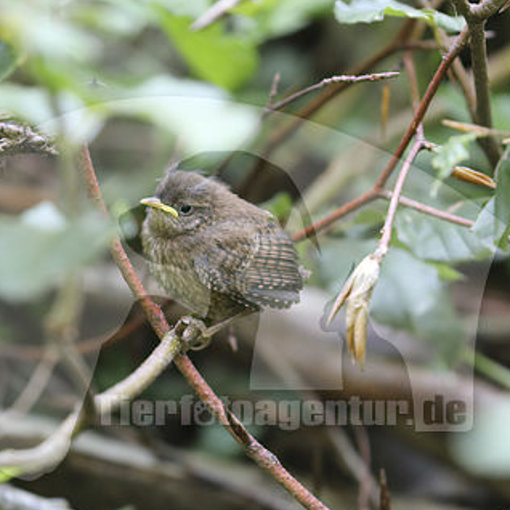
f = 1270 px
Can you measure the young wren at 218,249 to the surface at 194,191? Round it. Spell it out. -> Three centimetres
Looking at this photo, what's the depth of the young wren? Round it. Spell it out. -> Fifty-one centimetres
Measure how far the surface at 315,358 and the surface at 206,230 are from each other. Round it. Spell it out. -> Twenty-seven centimetres
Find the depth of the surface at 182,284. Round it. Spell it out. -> Fifty-one centimetres
